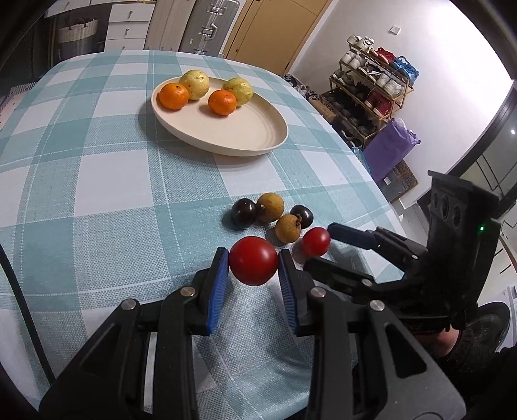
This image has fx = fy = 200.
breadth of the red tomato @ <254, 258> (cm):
3.1
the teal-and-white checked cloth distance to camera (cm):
13.5
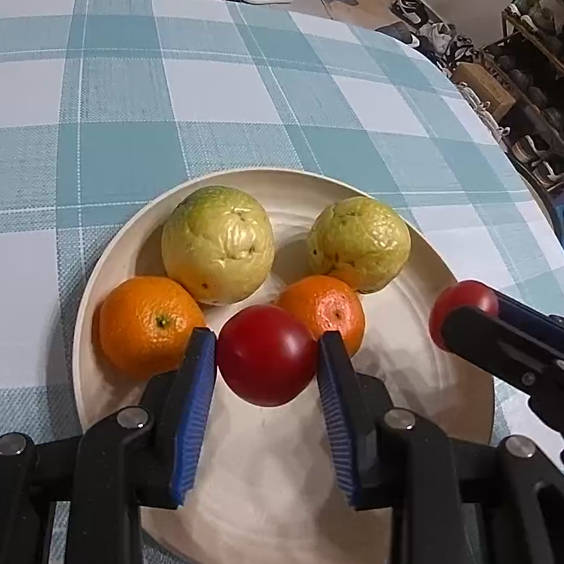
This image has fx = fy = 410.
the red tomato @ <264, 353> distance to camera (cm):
11.4
